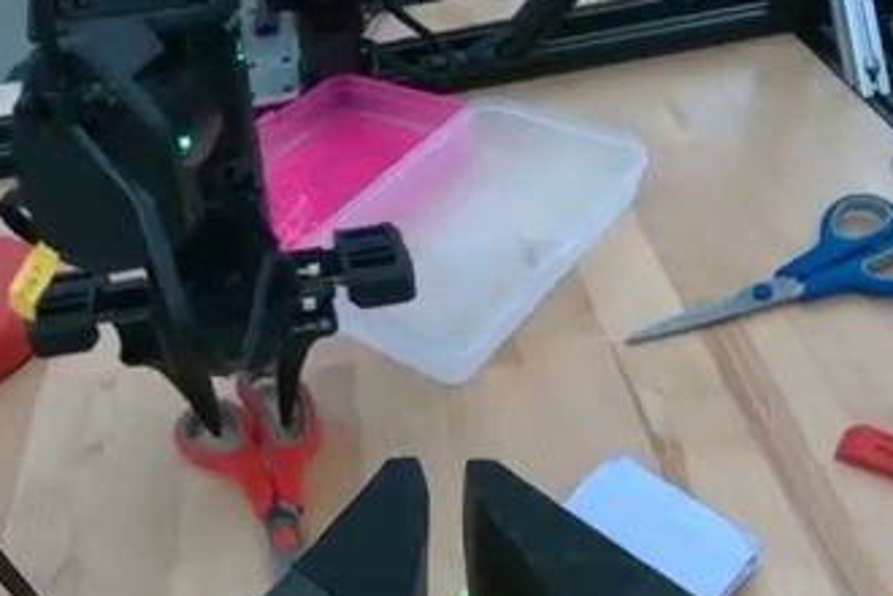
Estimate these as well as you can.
How far ahead of your fingertips is the red scissors, counting only the way the gripper faces? Reply in plain English.
Moving straight along its axis, the tool tip reaches the level of the red scissors after 307 mm.
From the tips of the fingers, how far is it to the red block? Reply in plain English.
The gap from the gripper tips to the red block is around 357 mm.
distance left right from fingers to the red scissors? Reply in plain English.
The horizontal offset in the image from the tool tip to the red scissors is 65 mm left.
